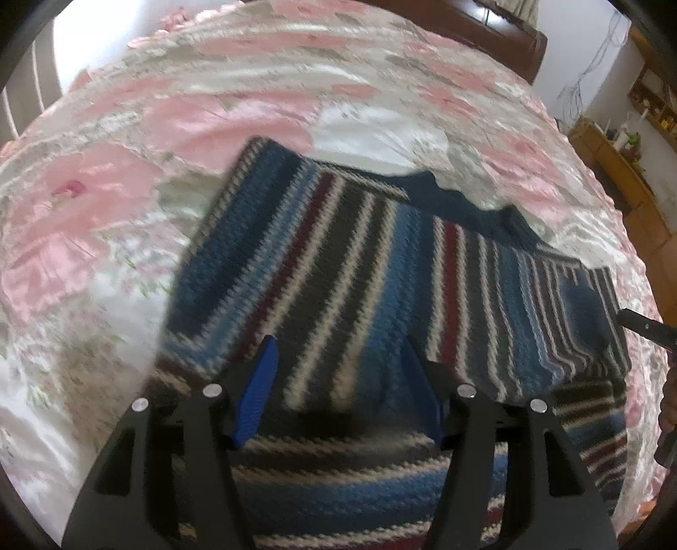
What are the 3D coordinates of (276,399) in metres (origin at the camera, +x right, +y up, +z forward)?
(-0.030, -0.057, 0.111)

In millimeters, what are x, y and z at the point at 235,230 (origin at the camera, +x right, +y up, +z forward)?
(-62, 29, 146)

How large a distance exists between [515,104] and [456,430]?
106.6 centimetres

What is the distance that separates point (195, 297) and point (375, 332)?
10.0 centimetres

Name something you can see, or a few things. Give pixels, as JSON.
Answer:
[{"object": "dark wooden headboard", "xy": [486, 38]}]

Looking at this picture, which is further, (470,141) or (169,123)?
(470,141)

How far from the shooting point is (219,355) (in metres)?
0.113

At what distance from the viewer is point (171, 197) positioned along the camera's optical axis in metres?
0.156

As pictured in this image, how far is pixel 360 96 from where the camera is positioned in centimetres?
31.8

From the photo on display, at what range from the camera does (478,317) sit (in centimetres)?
16.3

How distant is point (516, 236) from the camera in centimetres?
24.4

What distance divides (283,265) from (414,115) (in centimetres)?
33.6

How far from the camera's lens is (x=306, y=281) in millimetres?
147

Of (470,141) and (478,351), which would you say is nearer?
(478,351)

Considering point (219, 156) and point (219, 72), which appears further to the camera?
point (219, 72)

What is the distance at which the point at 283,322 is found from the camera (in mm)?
131

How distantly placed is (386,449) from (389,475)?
0.049 ft

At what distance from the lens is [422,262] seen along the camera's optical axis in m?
0.175
